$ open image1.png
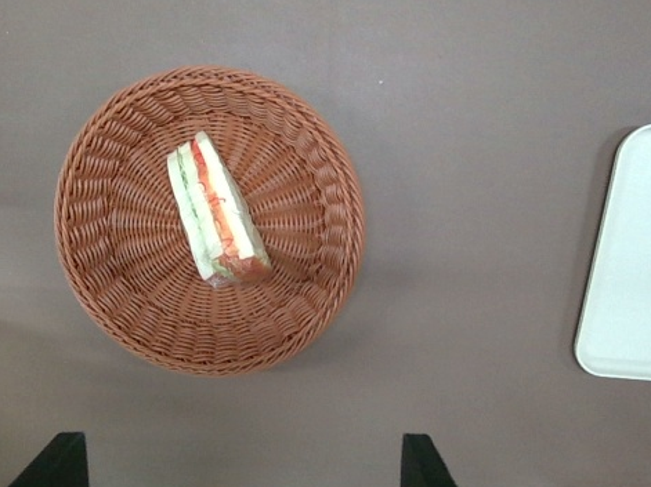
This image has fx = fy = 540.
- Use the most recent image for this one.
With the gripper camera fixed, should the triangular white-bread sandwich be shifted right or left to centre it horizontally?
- right
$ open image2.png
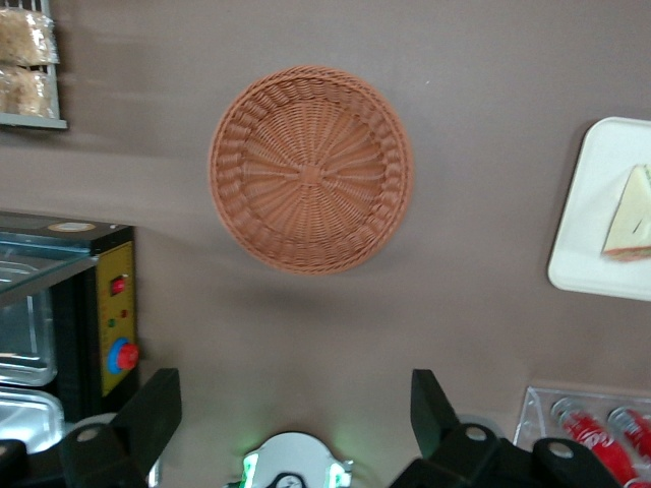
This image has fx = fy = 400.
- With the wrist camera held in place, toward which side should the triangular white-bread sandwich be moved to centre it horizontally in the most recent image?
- left
